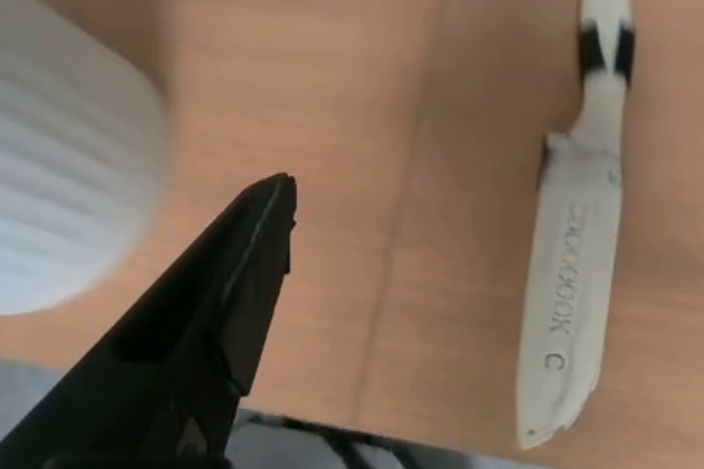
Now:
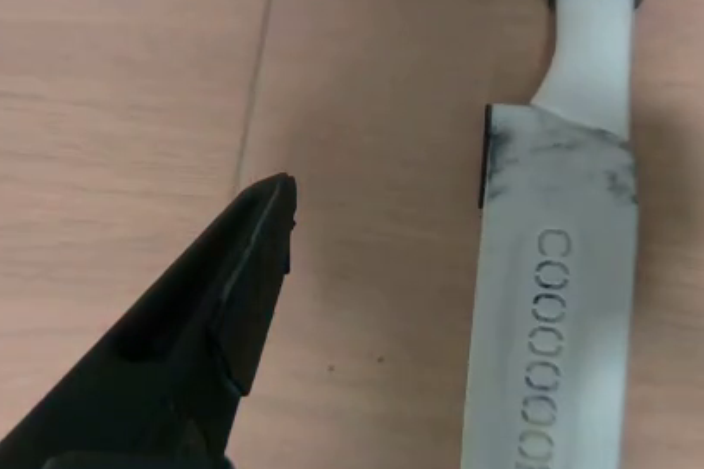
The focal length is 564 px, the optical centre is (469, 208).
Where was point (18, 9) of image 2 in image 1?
[281, 73]
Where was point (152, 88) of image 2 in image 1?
[354, 119]
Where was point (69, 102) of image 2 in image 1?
[308, 125]
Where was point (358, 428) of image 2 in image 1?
[464, 309]
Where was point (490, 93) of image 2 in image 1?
[548, 130]
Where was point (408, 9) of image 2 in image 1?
[503, 80]
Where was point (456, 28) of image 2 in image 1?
[530, 92]
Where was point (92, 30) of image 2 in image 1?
[321, 85]
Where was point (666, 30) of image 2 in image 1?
[654, 97]
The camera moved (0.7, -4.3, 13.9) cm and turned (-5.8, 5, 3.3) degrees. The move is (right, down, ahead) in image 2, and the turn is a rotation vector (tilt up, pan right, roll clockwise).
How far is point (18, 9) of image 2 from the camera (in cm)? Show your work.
Match in image 1: (281, 73)
Lens distortion: too large to triangulate
Depth by eye ≈ 20.6 cm
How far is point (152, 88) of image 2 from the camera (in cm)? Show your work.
Match in image 1: (354, 119)
Lens distortion: small
Without the rotation = (354, 119) rotated by (5.8, -5, -3.3) degrees = (292, 65)
Parallax in x = 292 - 152 = 140 px
Pixels from centre = 292 - 469 = -177 px
Depth = (focal length * move right - pixels from centre * move ahead) / parallax = (564 * 0.7 - (-177) * 13.9) / 140 = (394.8 - (-2460.3)) / 140 = 2855.1 / 140 = 20.4 cm
